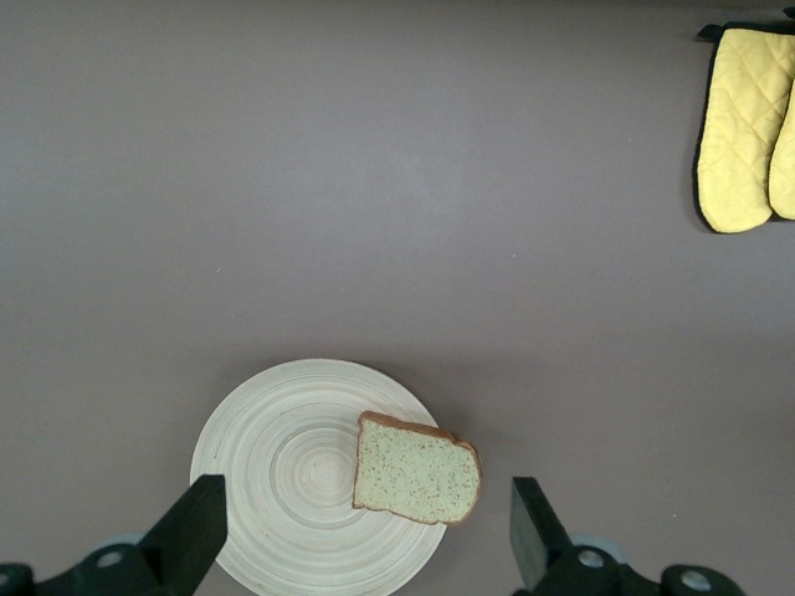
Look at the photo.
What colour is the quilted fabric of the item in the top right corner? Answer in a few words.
Pale yellow
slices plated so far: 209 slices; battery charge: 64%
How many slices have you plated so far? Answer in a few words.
209 slices
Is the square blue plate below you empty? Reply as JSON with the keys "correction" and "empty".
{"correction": "The plate is round and whitish, not square and blue.", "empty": false}
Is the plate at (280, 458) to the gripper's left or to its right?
Left
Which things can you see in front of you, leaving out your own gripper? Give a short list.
Plate, slice of bread, oven mitts
